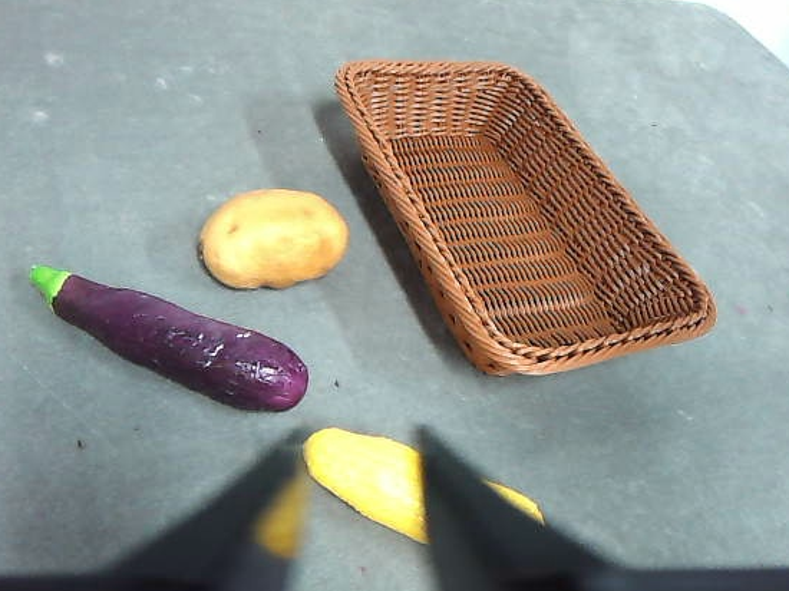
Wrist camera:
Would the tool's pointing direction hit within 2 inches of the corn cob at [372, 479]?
Nope.

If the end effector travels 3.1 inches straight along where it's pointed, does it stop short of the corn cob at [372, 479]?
Yep.

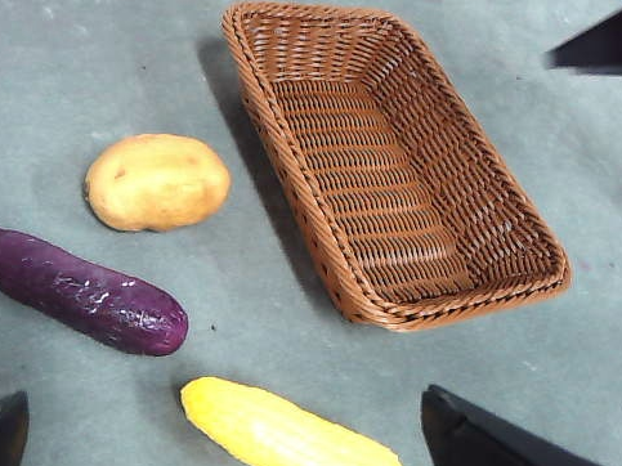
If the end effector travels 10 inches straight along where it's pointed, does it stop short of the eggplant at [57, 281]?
Nope.

